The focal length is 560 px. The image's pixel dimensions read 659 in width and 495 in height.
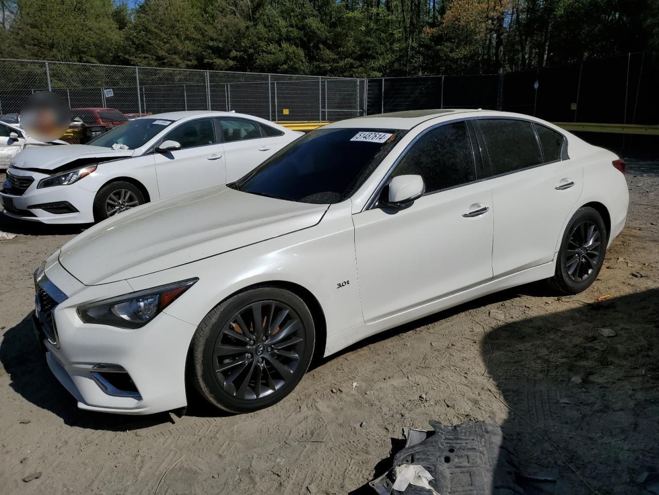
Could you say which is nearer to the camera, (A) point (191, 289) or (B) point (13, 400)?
(A) point (191, 289)

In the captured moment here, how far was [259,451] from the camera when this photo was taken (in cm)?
284

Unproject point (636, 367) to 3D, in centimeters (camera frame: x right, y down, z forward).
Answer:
(193, 75, 349)

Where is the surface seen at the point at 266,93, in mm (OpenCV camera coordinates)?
(-2409, -5870, 21281)

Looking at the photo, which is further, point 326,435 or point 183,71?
point 183,71

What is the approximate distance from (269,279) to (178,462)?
102 cm

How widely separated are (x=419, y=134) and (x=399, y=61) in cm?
3869

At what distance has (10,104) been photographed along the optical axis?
53.9ft

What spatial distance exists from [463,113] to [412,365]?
6.25 ft

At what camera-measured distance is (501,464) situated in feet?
8.36

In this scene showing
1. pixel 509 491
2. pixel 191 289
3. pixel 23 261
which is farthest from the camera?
pixel 23 261

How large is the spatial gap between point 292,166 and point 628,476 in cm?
282

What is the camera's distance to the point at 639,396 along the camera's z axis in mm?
3160

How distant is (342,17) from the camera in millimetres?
40031

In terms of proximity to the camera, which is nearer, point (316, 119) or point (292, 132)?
point (292, 132)

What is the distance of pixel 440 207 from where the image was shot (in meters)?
3.68

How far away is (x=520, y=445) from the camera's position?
2.79 meters

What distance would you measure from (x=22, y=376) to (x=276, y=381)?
176 centimetres

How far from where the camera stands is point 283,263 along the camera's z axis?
305 centimetres

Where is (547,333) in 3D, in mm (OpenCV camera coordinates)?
(1587, 624, 4055)

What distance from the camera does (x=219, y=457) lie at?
9.22 feet

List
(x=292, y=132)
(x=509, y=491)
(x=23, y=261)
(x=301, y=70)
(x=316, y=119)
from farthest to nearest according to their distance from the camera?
(x=301, y=70) > (x=316, y=119) > (x=292, y=132) > (x=23, y=261) > (x=509, y=491)

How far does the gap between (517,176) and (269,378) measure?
237 cm
